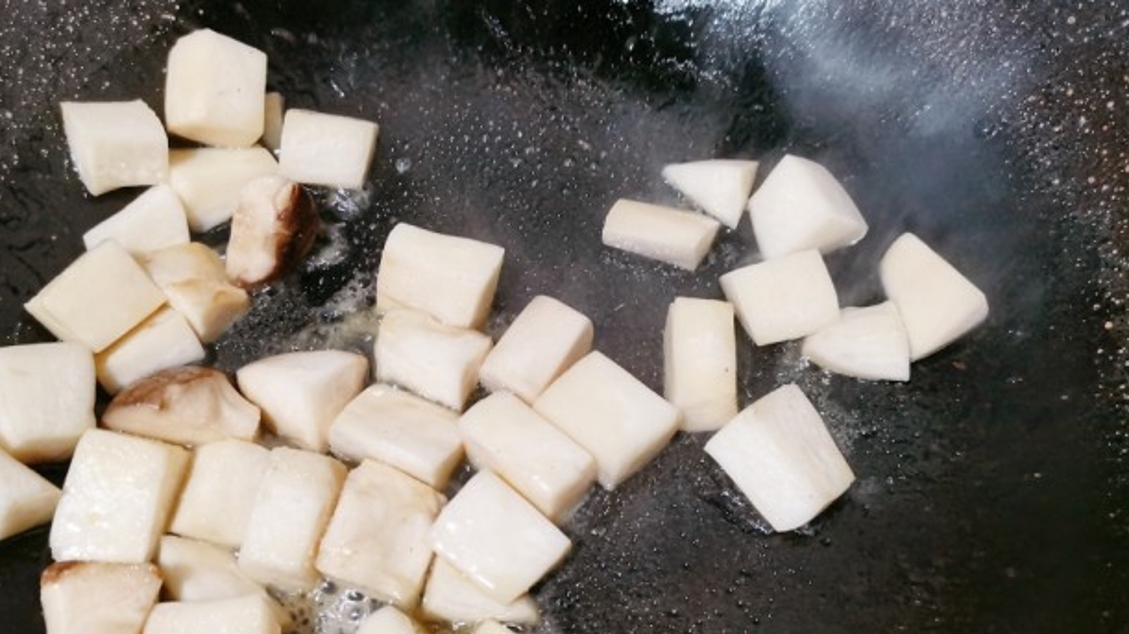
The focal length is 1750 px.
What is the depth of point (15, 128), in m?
0.320
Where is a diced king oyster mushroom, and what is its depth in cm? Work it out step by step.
Location: (183, 407)
Edges: (108, 405), (261, 413)
Apparent size = sqrt((261 - 108)^2 + (413 - 405)^2) = 153 px
Physical size: about 2.6 cm
Depth = focal length * physical size / apparent size = 1750 * 2.6 / 153 = 29.7 cm
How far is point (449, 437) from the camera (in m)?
0.298
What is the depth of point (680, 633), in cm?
29.2
